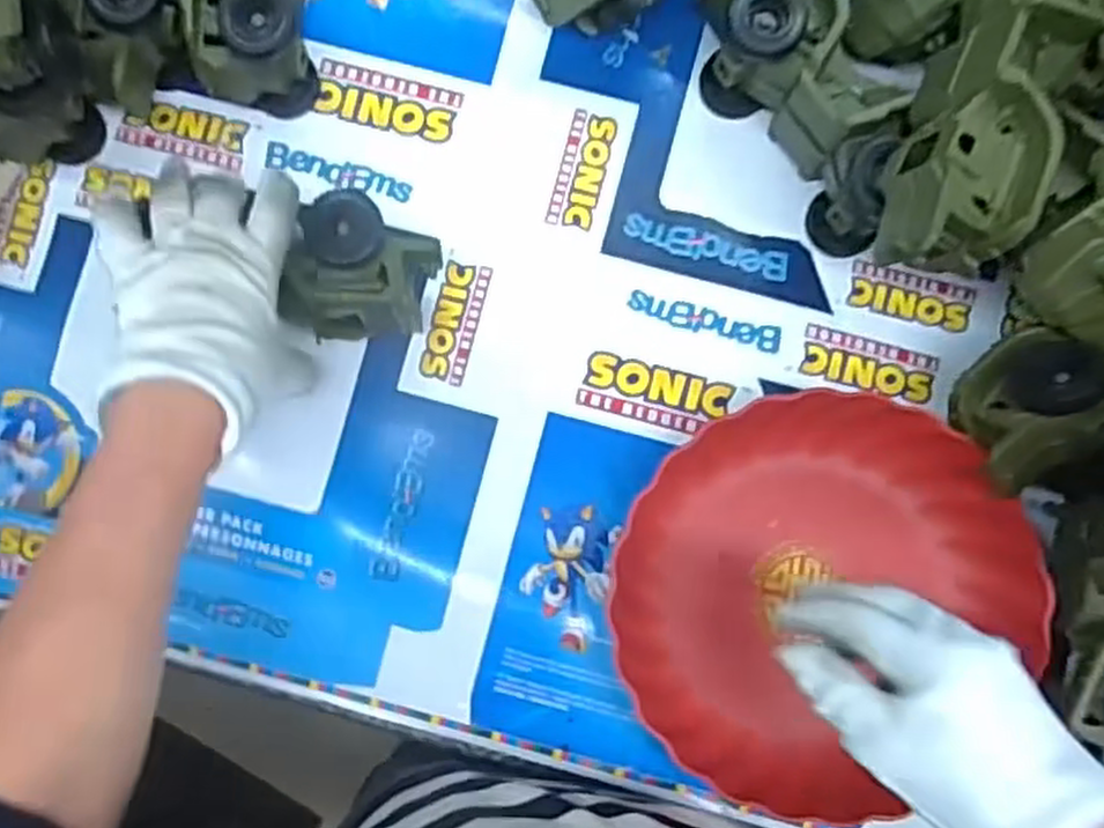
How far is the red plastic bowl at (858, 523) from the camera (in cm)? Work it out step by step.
Opposite edges: (607, 608), (1054, 608)
Actual size ≈ 27.0 cm
Size in the image = 1054 - 607 = 447 px
Focal length ≈ 880 px
Depth = focal length * actual size / size in the image = 880 * 27.0 / 447 = 53.2 cm
